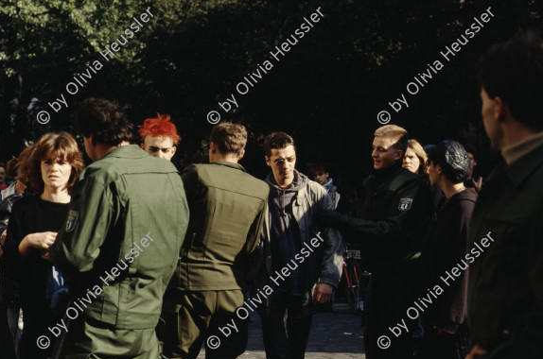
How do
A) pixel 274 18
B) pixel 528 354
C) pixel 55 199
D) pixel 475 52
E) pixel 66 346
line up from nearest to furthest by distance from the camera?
pixel 528 354 < pixel 66 346 < pixel 55 199 < pixel 475 52 < pixel 274 18

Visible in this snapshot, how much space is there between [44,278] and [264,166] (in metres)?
24.8

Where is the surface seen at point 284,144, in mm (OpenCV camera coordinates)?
(91, -253, 5712)

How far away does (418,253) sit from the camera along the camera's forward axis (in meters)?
5.20

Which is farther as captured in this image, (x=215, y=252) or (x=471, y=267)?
(x=215, y=252)

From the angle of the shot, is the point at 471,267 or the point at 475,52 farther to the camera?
the point at 475,52

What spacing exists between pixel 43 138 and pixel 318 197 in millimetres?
2007

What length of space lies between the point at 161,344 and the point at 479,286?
10.2 feet

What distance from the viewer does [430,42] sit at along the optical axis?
2067 cm

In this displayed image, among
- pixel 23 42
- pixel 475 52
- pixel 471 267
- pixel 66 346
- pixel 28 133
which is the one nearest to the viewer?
pixel 471 267

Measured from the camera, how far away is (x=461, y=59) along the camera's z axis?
19451 mm

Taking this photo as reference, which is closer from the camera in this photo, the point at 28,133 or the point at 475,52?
the point at 475,52

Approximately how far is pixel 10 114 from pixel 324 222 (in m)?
29.6

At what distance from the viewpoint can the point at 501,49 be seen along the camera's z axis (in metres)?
2.35

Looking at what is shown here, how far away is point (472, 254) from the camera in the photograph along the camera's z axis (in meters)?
2.55

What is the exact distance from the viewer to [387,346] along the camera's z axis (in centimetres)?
509

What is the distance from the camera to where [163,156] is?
625 cm

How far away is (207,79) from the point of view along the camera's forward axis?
94.9 feet

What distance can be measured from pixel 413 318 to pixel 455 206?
80cm

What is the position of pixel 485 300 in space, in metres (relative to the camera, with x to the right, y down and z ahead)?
(0.63, 0.36, 2.35)

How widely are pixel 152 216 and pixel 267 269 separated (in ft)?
6.18

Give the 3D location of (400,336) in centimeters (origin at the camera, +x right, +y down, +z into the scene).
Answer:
(82, 100, 507)

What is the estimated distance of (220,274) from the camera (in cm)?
517
